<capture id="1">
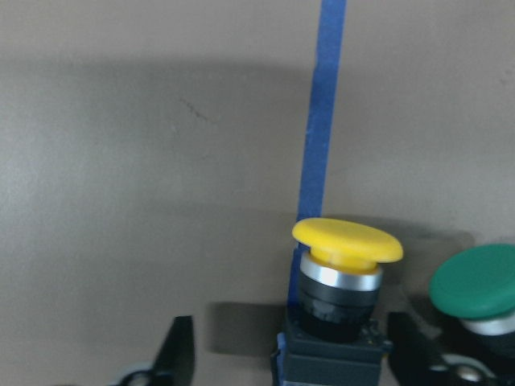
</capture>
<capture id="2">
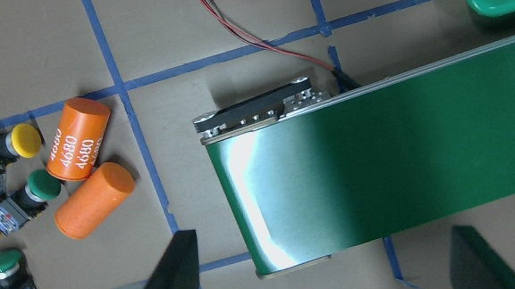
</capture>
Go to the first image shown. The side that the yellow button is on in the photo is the right.
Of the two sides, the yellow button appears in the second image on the left.
